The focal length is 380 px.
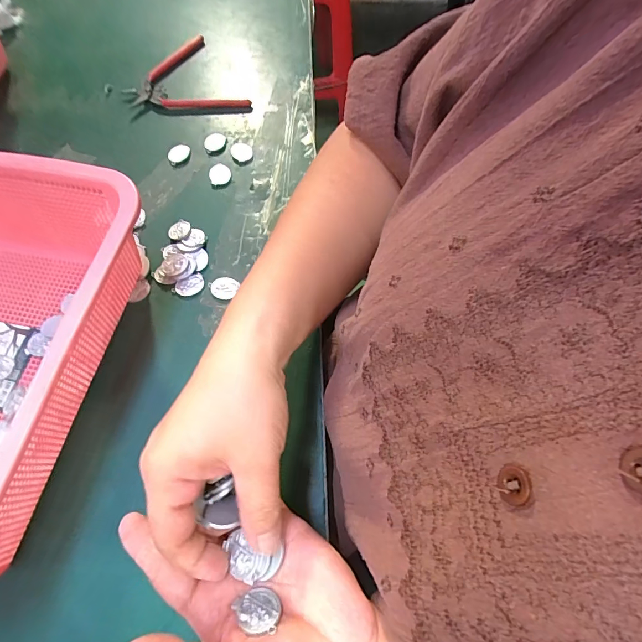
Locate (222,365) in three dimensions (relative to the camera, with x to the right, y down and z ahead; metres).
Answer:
(-0.049, 0.022, 0.187)

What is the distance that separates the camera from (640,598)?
10.0 centimetres

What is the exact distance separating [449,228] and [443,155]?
0.169ft

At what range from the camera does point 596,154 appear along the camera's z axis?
128 millimetres

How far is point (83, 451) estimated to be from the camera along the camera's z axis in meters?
0.28

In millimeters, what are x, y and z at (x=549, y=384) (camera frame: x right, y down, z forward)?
(78, 22, 130)

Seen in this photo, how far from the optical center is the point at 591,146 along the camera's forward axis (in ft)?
0.43

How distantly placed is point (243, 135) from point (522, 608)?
0.45 meters

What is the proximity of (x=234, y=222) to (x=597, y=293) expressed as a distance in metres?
0.31

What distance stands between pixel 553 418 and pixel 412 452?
61 millimetres

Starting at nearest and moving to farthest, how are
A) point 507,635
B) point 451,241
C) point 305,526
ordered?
1. point 507,635
2. point 451,241
3. point 305,526

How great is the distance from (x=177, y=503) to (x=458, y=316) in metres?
0.15

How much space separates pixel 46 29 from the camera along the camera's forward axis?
0.52m

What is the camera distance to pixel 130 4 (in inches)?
21.04

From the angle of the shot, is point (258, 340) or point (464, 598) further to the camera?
point (258, 340)

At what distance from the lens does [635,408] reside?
113 mm

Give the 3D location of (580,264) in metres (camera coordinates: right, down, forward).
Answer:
(0.087, -0.019, 0.127)

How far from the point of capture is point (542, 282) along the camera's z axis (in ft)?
0.44

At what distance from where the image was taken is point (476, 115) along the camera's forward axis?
0.17m

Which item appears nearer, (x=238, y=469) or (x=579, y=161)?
(x=579, y=161)

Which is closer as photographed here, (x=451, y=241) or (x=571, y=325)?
(x=571, y=325)

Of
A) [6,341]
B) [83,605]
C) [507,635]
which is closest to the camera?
[507,635]

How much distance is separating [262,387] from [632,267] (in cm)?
15.3
